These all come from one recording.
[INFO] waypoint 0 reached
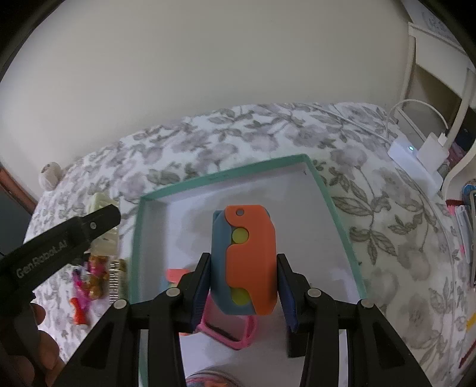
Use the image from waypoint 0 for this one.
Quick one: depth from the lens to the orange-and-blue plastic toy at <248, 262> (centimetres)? 10.2 cm
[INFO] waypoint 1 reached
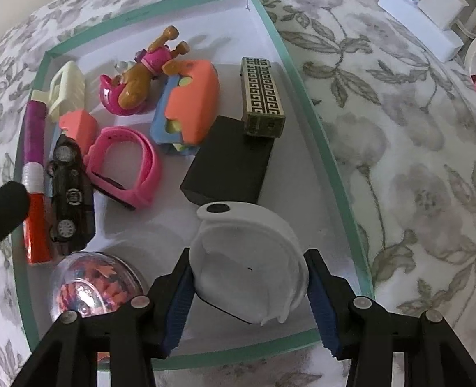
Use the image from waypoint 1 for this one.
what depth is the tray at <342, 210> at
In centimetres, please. 13.4 cm
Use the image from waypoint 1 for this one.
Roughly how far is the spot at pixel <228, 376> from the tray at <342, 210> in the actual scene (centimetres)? 12.7 cm
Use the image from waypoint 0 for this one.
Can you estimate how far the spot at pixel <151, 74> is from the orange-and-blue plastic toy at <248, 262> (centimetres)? 44.4 cm
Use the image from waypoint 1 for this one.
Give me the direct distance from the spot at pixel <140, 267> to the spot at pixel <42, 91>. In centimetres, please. 20.7 cm
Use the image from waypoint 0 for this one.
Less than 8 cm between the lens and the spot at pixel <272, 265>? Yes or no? no
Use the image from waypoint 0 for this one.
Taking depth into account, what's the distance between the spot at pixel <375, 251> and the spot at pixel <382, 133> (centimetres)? 25.3 cm
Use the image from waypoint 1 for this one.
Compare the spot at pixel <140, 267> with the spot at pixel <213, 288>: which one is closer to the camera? the spot at pixel <213, 288>
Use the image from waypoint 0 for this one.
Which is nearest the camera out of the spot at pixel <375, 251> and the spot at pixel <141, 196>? the spot at pixel <375, 251>
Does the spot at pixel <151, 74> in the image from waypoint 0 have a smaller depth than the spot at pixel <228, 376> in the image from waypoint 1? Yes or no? no
